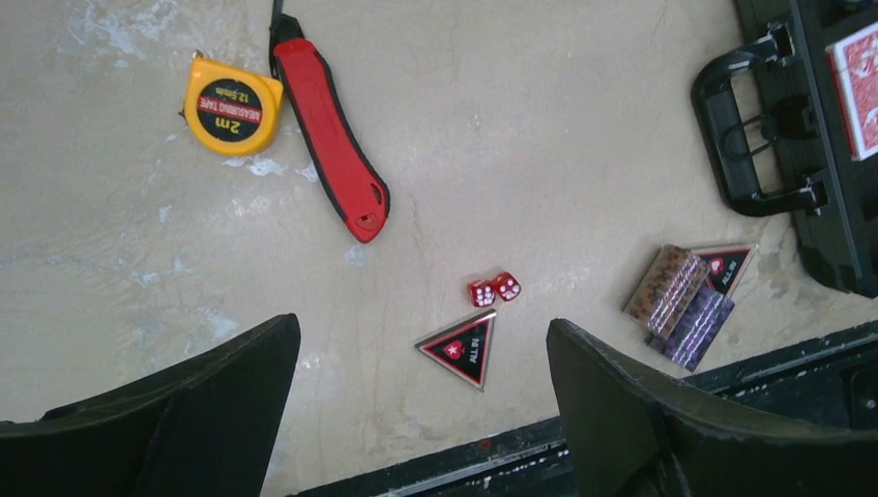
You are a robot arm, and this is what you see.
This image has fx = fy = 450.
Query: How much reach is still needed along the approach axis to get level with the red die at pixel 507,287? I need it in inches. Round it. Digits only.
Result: 5
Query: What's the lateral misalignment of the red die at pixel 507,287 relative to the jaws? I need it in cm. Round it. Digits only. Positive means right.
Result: 6
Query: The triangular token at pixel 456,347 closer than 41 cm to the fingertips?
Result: yes
